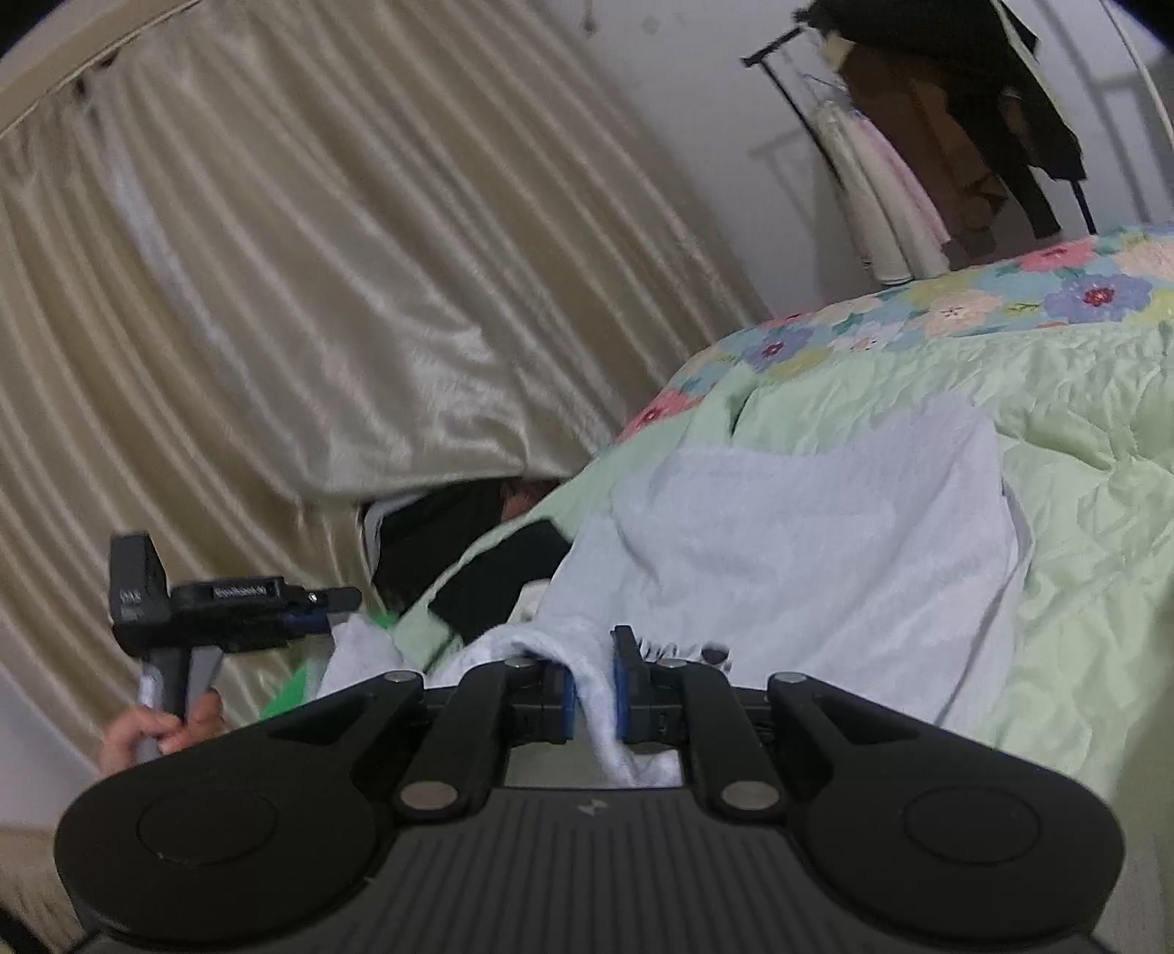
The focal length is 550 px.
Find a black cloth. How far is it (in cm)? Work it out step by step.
Position in the image: (483, 591)
Endpoints: (450, 627), (554, 525)
Size in pixels = √((554 - 450)² + (627 - 525)²) = 146 px
Physical size ≈ 19.2 cm
Distance from the camera = focal length × physical size / size in pixels = 550 × 19.2 / 146 = 72.3 cm
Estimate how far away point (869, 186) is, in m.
0.83
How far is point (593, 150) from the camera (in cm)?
132.7
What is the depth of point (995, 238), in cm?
76.6
